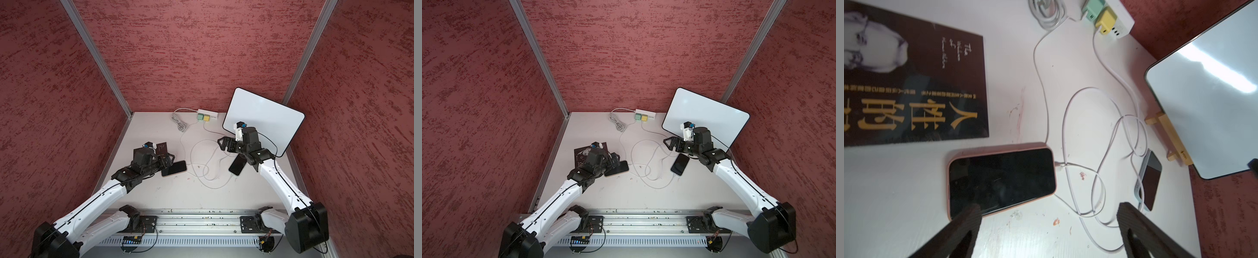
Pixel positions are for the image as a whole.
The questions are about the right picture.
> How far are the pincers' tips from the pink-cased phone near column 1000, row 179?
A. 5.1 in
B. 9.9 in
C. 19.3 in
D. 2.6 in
A.
